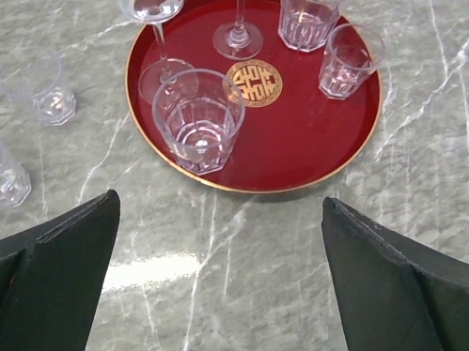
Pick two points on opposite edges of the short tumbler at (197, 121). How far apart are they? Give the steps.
Real size ~ 8.2 cm
Endpoints: (165, 141), (241, 96)
Size in pixels = sqrt((241 - 165)**2 + (141 - 96)**2) = 88 px
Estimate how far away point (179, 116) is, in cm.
39.4
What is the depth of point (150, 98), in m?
0.433
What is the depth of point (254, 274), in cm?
36.8
